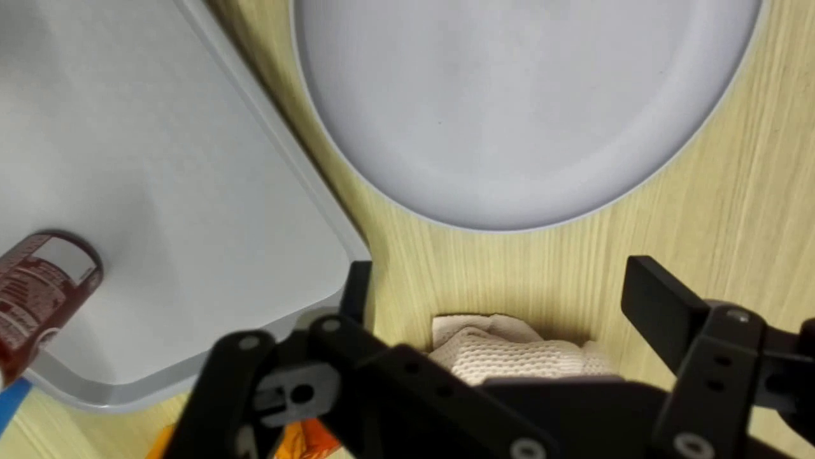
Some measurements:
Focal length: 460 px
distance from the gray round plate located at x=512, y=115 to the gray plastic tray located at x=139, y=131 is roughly 238 millimetres
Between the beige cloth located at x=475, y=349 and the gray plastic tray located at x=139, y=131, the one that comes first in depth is the gray plastic tray.
